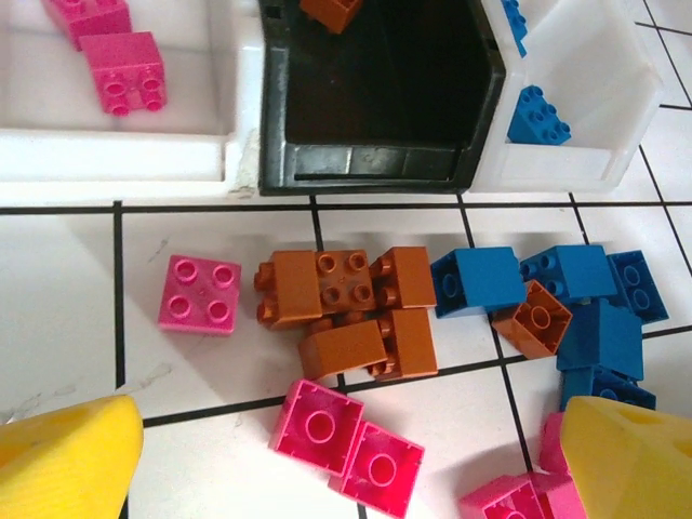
In image coordinates where y increases downward, which object has the smaller y value: the pink brick at <383, 465> or the blue lego at <477, 280>?
the blue lego
If the orange-brown lego at <534, 324> and the magenta-pink lego at <202, 287> traded places in a tray, with the orange-brown lego at <534, 324> moving to where the magenta-pink lego at <202, 287> is, which way in the image would the orange-brown lego at <534, 324> move, right or left?
left
Quick one, camera's view: which side of the magenta-pink lego at <202, 287> is closer to the gripper, left or right?
right
Swinging the camera to the left, is the blue lego at <477, 280> lost from view later or earlier than the middle of the current shot?
earlier
If paint floods the photo upward from the bottom, does the pink brick at <383, 465> stay clear of it longer than the magenta-pink lego at <202, 287>?
no
